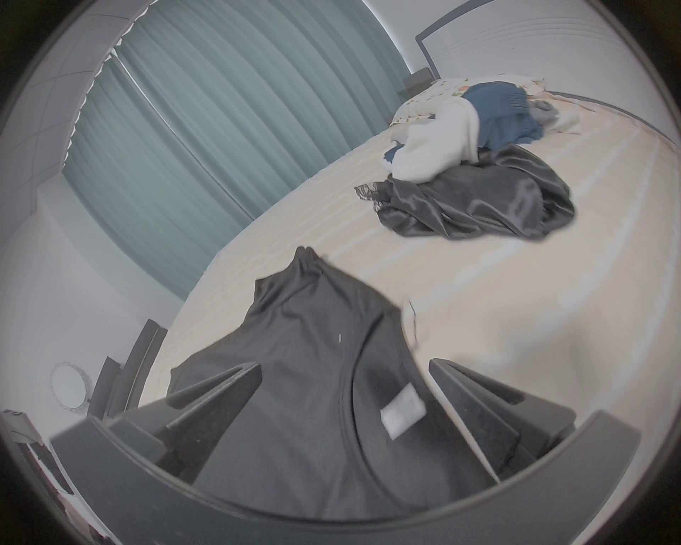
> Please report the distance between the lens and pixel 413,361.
Around 12.9 centimetres.
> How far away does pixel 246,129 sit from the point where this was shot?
102.8 centimetres or so.
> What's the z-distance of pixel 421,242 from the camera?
Roughly 20.7 centimetres from the viewpoint.
